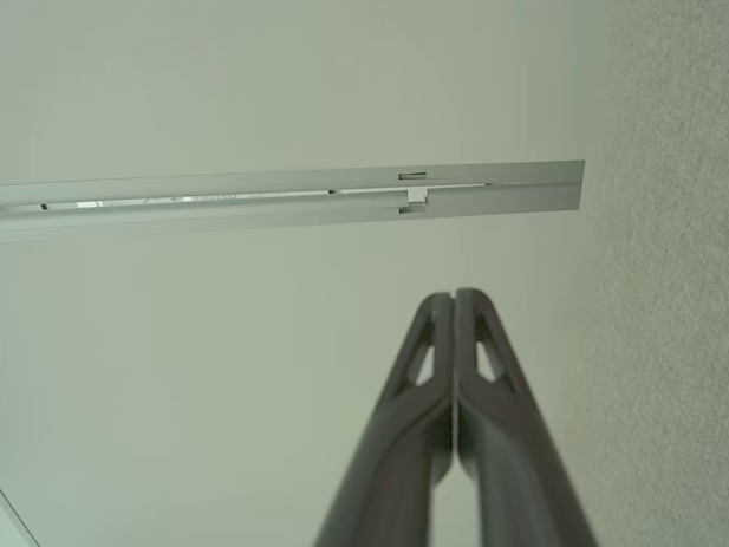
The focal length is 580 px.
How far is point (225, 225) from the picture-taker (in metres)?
0.804

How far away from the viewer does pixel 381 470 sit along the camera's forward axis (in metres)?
0.069

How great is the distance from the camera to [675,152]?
24.2 cm

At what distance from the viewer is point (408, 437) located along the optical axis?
7.4 centimetres

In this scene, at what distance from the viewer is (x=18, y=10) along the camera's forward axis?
673mm

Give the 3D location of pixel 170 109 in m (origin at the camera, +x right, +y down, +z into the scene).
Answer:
(-0.228, -0.196, 0.721)

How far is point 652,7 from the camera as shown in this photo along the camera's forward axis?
0.862 ft

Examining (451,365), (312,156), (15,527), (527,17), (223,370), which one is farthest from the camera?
(15,527)

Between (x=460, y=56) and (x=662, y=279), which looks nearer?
(x=662, y=279)

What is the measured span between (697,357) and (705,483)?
53mm

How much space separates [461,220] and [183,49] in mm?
393

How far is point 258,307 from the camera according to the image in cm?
88.2

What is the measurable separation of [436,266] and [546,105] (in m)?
0.266

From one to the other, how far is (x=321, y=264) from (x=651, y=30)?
61.0cm

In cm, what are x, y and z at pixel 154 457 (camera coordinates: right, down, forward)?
(-36.5, 32.4, 108.0)

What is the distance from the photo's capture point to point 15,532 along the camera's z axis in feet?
3.955

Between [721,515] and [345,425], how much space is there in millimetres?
821

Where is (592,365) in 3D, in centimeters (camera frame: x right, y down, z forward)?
(15.3, 6.2, 37.5)

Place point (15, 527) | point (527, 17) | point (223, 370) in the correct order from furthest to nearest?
point (15, 527)
point (223, 370)
point (527, 17)

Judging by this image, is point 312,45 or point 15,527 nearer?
point 312,45

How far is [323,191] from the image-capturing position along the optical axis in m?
0.768

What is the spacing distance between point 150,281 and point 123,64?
1.004 feet

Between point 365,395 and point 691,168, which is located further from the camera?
point 365,395
